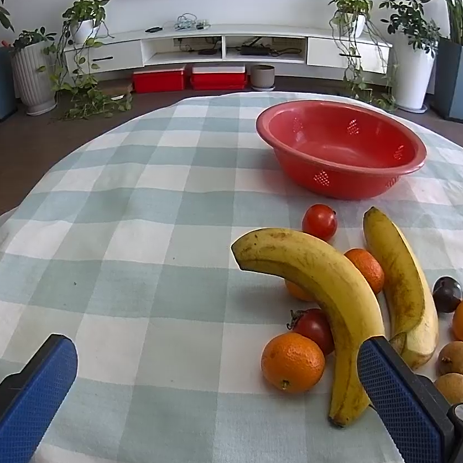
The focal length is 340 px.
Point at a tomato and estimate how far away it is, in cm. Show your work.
Location: (320, 220)
Opposite edges: (304, 214), (336, 228)
Size in the image = sqrt((336 - 304)^2 + (228 - 214)^2) = 35 px
Actual size: about 3.1 cm
Depth = focal length * actual size / size in the image = 340 * 3.1 / 35 = 30.1 cm
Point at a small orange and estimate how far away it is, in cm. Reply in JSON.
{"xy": [292, 360], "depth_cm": 18.6}
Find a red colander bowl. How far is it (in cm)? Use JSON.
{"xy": [342, 150], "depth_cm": 42.6}
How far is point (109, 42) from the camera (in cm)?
174.7
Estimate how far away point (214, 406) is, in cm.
19.1
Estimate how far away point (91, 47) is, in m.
1.730
